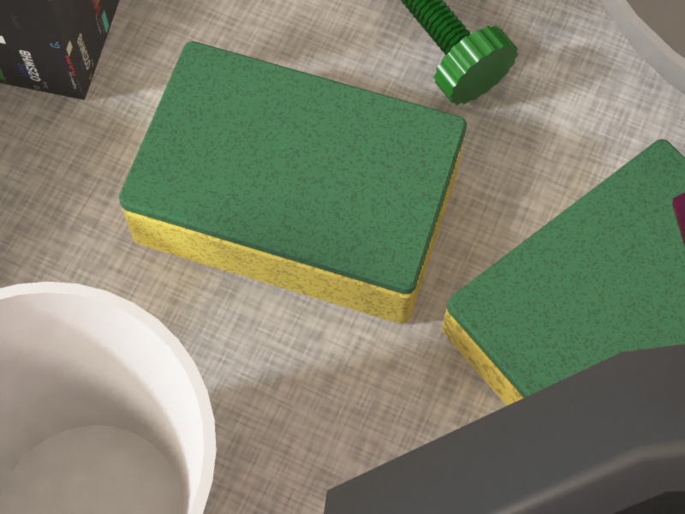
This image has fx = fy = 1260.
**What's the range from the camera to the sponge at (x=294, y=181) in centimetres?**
39.0 centimetres

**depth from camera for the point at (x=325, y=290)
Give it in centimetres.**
39.9 centimetres

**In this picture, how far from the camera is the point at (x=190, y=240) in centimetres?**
39.7 centimetres

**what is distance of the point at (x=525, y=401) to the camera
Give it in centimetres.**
19.7 centimetres

